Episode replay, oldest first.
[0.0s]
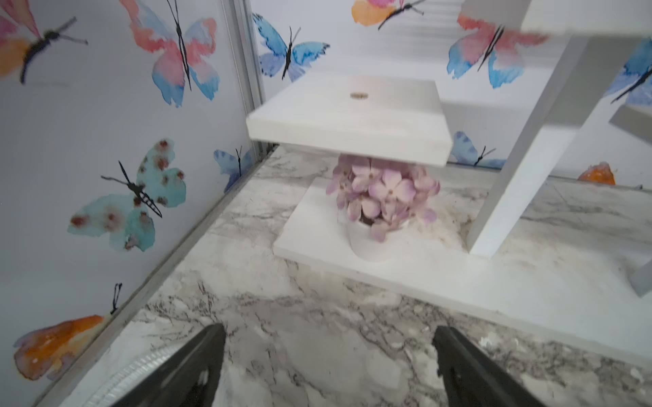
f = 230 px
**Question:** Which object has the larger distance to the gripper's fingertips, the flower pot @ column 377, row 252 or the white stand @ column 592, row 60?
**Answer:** the white stand

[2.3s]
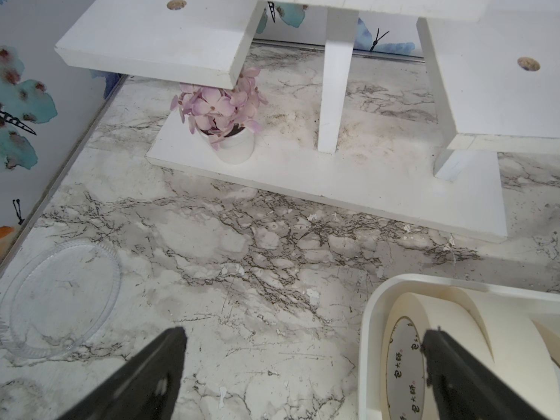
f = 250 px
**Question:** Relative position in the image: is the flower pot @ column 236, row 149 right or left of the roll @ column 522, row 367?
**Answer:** left

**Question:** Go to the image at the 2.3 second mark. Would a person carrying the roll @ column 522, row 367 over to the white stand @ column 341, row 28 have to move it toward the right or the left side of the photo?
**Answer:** left

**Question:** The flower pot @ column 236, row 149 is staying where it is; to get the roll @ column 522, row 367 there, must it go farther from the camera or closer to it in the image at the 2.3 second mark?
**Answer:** farther

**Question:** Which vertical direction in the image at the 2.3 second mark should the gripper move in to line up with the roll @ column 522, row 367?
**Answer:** down

